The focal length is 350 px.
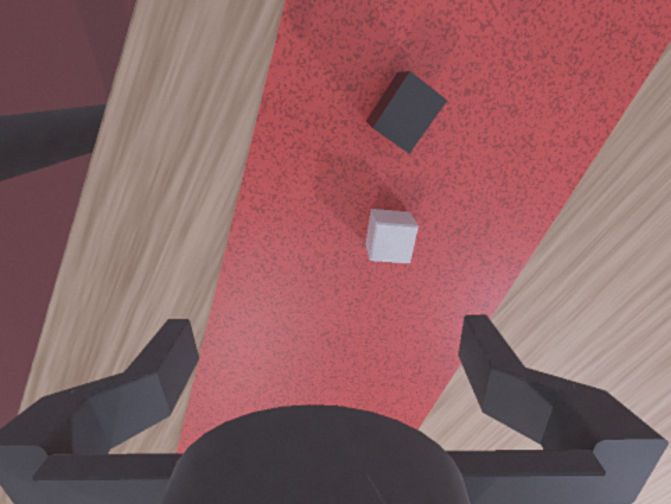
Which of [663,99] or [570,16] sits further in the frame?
[663,99]

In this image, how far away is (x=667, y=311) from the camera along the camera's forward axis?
11.71 inches

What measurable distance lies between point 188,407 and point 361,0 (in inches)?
13.64

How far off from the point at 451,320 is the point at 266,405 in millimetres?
187

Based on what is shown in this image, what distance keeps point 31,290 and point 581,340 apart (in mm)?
1470

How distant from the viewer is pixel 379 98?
214mm

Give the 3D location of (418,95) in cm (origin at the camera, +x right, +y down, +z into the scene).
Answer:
(4.4, -8.2, 18.2)

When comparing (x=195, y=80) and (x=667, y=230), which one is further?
(x=667, y=230)

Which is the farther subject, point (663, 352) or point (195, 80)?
point (663, 352)

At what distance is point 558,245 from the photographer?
26.5 cm

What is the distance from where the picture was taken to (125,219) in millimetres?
244

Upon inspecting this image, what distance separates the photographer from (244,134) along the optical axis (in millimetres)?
222

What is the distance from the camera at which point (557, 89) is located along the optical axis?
8.47 inches

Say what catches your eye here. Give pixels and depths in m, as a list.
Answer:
- block [391,235]: 0.225 m

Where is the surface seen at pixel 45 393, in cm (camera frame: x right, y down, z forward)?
(-25.6, 12.5, 31.3)

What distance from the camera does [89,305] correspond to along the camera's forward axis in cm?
27.5

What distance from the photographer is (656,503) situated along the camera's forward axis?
1.411 ft

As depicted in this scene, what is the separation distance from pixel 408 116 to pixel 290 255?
0.420ft
